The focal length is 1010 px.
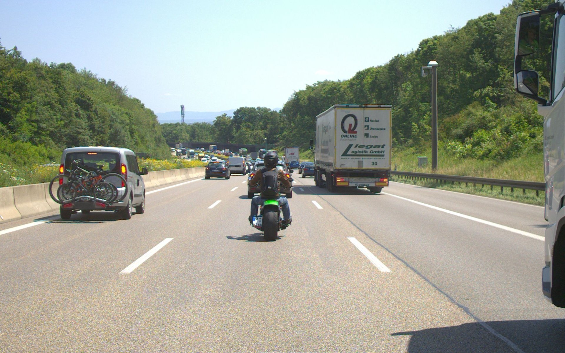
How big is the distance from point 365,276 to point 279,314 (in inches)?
137

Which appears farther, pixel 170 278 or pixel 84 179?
pixel 84 179

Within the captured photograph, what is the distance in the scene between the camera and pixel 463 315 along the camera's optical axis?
9.98 m

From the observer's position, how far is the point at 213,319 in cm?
965

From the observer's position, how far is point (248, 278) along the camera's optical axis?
13.0m

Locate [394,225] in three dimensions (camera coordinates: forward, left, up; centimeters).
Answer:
(2394, -271, -123)

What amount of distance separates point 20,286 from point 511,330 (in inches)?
239

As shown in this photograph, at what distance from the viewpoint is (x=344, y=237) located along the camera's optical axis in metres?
19.9

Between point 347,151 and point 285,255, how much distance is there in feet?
91.9

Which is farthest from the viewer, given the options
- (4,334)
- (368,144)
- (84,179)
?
(368,144)

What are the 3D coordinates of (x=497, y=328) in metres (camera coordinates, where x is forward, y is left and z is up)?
(9.32, -2.00, -1.42)

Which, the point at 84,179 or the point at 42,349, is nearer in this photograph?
the point at 42,349

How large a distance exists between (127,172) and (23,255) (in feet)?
30.3

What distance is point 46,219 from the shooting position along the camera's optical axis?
83.3 feet

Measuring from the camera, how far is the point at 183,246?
58.2ft

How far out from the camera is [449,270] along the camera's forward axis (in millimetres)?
14060

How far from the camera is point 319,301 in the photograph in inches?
431

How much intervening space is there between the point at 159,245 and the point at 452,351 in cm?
1038

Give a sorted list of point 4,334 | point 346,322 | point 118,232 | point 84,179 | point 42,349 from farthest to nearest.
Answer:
1. point 84,179
2. point 118,232
3. point 346,322
4. point 4,334
5. point 42,349

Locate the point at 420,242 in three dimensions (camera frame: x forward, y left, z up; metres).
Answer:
(18.83, -2.61, -1.29)

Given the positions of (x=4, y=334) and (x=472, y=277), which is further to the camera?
(x=472, y=277)

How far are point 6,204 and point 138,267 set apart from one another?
10.6 meters

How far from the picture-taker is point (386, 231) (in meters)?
21.7
